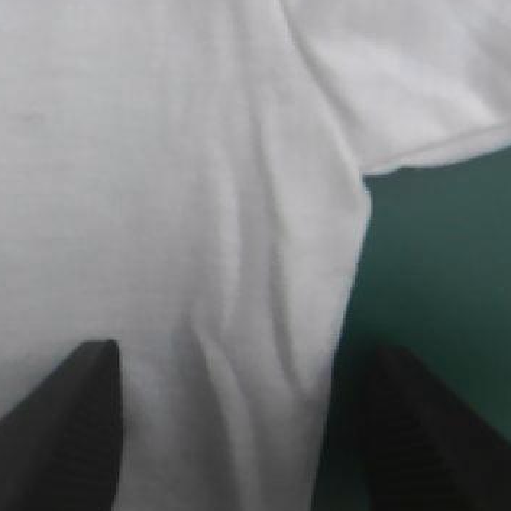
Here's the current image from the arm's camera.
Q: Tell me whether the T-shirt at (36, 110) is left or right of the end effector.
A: left
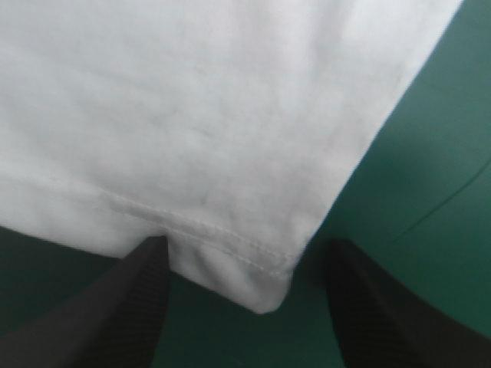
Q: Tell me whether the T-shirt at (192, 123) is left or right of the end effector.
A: left
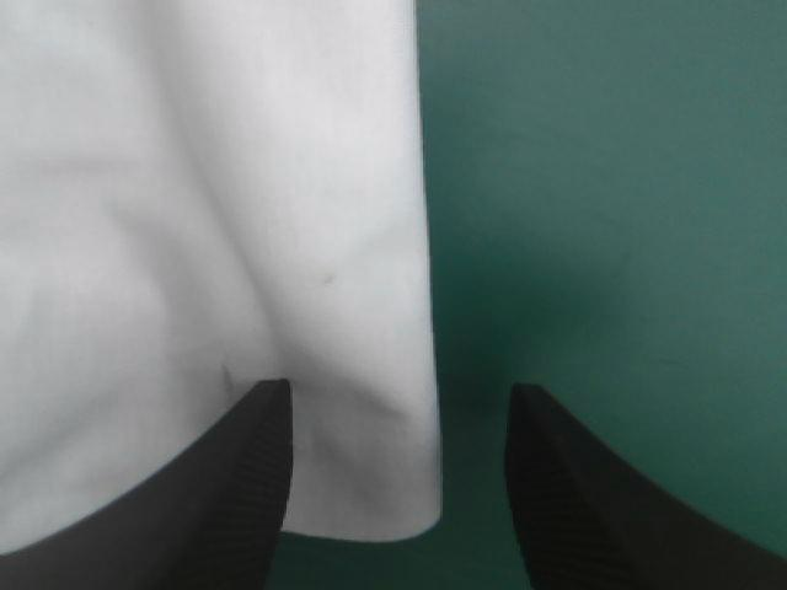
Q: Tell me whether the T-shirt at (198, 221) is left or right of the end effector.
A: left
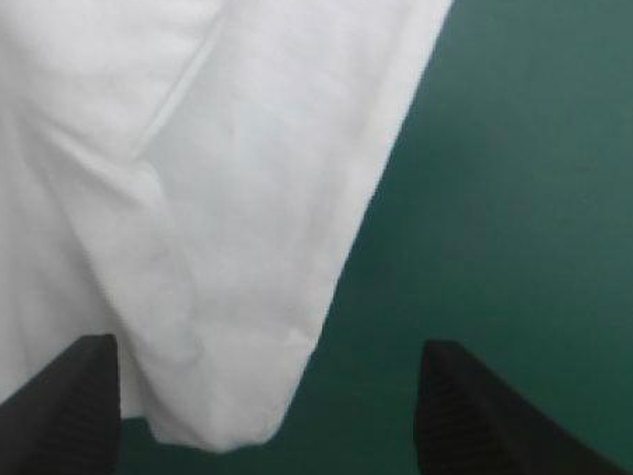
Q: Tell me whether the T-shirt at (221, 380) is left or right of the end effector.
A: left
